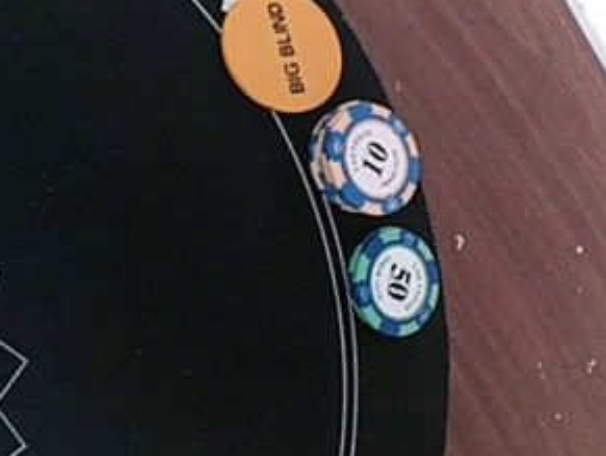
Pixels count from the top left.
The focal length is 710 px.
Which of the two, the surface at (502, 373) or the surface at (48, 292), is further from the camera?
The surface at (502, 373).
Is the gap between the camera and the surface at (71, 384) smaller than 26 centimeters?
Yes.
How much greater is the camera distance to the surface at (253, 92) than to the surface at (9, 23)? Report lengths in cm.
About 4.2 centimeters.
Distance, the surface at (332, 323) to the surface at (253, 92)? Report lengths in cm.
About 8.7 centimeters.
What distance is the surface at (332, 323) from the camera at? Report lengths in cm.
About 25.4 centimeters.
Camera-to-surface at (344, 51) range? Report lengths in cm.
About 27.0 centimeters.
